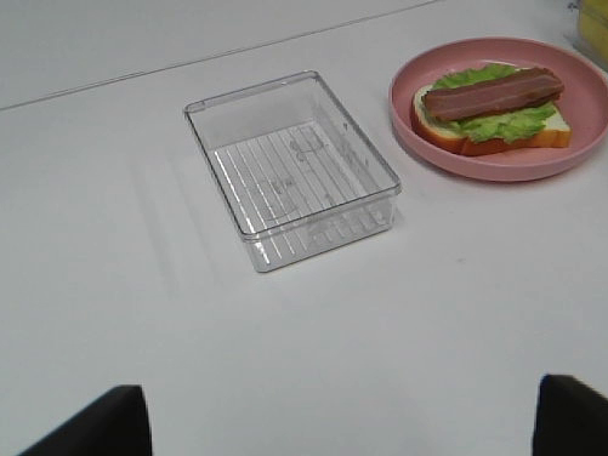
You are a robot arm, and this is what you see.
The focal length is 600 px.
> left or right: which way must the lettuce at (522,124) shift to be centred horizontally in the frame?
left
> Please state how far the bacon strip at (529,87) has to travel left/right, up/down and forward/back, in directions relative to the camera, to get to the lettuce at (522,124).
left 1.2 cm; down 3.8 cm; back 1.8 cm
